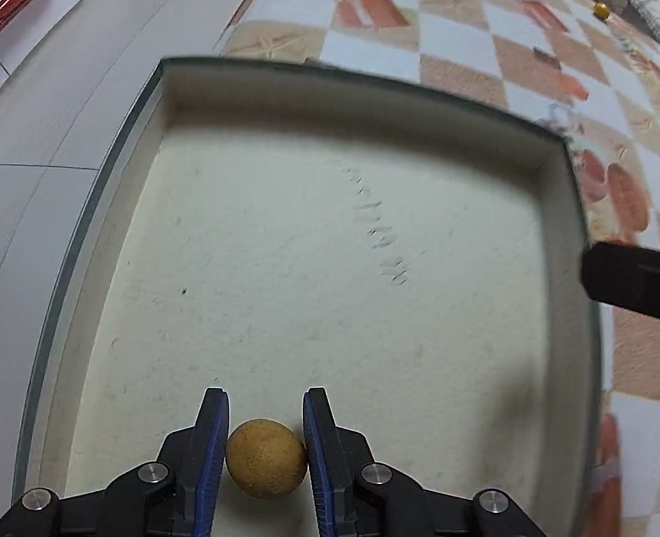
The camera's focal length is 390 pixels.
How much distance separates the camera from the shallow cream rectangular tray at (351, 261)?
approximately 6.3 inches
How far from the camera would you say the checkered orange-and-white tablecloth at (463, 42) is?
approximately 9.7 inches
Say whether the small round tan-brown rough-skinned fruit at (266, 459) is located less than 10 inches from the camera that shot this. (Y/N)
Y
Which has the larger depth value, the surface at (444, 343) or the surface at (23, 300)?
the surface at (23, 300)
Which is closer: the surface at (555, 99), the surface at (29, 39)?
the surface at (555, 99)
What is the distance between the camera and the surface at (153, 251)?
approximately 6.1 inches
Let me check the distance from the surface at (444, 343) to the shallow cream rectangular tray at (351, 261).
approximately 2.0 inches
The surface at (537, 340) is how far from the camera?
approximately 6.3 inches
